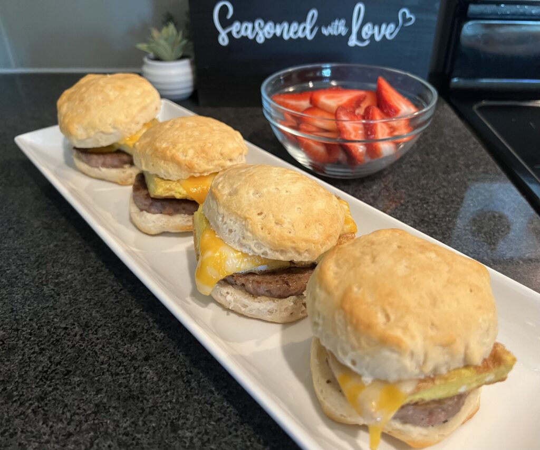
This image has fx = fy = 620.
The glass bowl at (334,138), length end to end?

About 0.119 metres

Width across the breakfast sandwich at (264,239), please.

About 0.081 metres

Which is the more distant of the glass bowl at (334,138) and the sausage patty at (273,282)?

The glass bowl

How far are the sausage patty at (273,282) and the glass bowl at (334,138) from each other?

About 0.137 metres

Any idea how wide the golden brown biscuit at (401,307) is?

About 0.082 metres

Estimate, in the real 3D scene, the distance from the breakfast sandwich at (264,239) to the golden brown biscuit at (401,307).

About 0.085 metres

